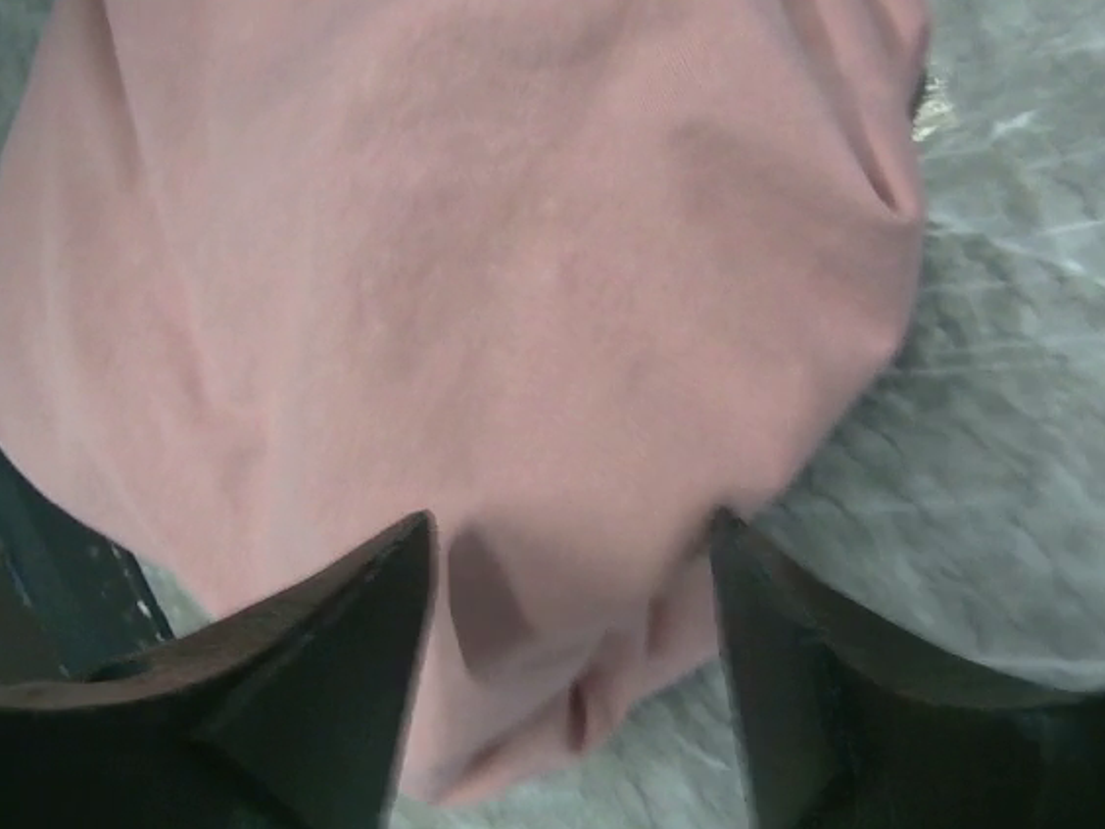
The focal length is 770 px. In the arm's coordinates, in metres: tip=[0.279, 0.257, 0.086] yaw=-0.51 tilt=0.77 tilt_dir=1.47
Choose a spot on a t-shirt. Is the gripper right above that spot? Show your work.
T-shirt: at (488, 228)
Spot straight below the gripper: (571, 532)
Error right in the image ≈ -0.018 m
Error up in the image ≈ 0.057 m
Image right, in the arm's axes = (cos(yaw), sin(yaw)) = (cos(-0.51), sin(-0.51)) = (0.873, -0.488)
Image up, in the arm's axes = (-sin(yaw), cos(yaw)) = (0.488, 0.873)
Move = error right × image right + error up × image up = -0.018 × (0.873, -0.488) + 0.057 × (0.488, 0.873) = (0.012, 0.059) m
Target = tip + move = (0.279, 0.257) + (0.012, 0.059) = (0.291, 0.316) m
Distance to move = √(0.012² + 0.059²) = 0.060 m
Lined up (within 0.02 m)? 0.060 ≥ 0.02, so no
